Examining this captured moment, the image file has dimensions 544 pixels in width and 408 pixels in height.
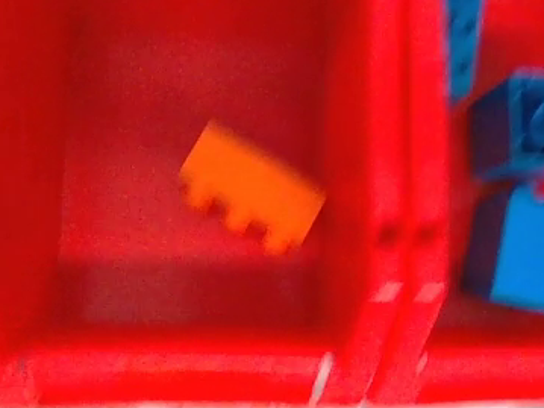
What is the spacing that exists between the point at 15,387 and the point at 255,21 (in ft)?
0.52

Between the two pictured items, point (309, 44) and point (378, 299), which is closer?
point (378, 299)

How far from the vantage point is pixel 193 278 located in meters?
0.23

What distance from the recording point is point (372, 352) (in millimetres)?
173

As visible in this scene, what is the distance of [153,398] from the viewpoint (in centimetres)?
19.1

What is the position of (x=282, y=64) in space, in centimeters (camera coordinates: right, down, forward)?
(0.5, -5.5, 24.0)

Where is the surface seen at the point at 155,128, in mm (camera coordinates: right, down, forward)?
(-44, -29, 234)

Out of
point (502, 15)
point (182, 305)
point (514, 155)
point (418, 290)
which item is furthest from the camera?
point (502, 15)

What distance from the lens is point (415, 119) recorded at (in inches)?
6.33

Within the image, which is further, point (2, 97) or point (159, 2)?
point (159, 2)

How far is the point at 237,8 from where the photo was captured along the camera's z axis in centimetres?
24.2

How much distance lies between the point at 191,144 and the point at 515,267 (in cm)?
12.9

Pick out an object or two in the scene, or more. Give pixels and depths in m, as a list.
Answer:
- red tray (131, 367): 0.182 m
- single orange brick (252, 188): 0.202 m

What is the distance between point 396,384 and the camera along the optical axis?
185 mm

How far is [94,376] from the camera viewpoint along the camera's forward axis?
18.3 cm

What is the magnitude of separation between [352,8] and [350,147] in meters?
0.04

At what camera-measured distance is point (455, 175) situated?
0.767ft

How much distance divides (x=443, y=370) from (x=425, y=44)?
0.10 m
